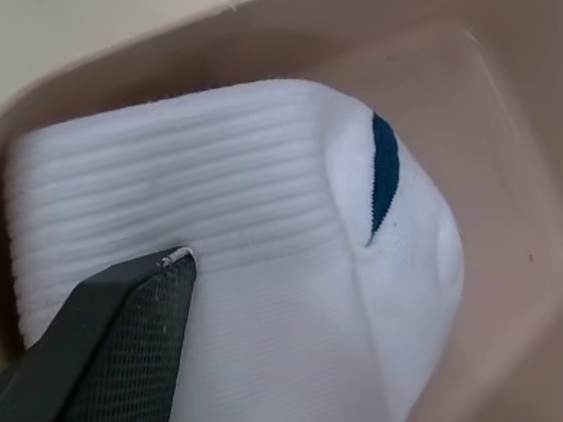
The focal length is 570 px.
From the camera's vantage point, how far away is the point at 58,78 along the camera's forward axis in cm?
8.9

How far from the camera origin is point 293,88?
0.379 ft

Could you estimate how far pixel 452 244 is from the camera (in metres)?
0.149

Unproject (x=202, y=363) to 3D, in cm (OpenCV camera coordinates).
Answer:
(-1.4, 2.7, 10.4)

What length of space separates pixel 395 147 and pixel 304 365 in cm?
5.8

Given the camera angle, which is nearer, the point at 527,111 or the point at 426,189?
the point at 426,189

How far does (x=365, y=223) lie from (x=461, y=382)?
5.24 inches

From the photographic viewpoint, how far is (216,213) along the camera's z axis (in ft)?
0.349

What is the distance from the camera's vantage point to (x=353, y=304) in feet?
0.386

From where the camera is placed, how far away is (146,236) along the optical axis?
0.335 feet

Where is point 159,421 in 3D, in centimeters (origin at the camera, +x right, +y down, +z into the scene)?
(-1.8, 3.0, 8.4)

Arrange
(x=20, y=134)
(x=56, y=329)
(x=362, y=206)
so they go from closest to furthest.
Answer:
(x=56, y=329)
(x=20, y=134)
(x=362, y=206)

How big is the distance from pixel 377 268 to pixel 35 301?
68mm

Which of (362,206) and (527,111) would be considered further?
(527,111)

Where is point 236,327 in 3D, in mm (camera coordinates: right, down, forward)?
(-8, 22, 108)

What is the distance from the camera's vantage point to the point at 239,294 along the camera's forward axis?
10.9 centimetres

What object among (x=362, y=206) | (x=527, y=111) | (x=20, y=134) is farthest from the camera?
(x=527, y=111)

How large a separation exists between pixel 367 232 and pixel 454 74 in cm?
14.6

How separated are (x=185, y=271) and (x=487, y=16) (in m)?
0.191

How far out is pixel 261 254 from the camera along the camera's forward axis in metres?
0.110

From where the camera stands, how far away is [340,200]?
0.394 ft

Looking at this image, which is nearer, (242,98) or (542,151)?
(242,98)

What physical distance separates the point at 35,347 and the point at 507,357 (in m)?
0.209
